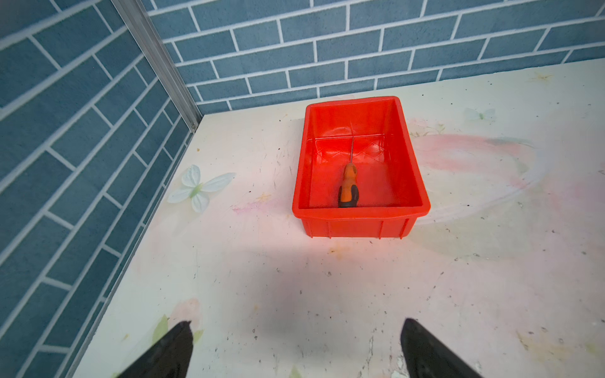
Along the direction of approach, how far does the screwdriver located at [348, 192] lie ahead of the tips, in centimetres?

Something like 19.0 cm.

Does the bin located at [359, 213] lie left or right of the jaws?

Should be right.

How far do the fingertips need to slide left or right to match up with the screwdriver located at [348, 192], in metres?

My estimate is 0.073 m to the right.

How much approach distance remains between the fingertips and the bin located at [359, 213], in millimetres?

123 mm in the pointing direction.

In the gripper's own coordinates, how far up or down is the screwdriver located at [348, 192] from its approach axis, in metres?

Go 0.026 m down.

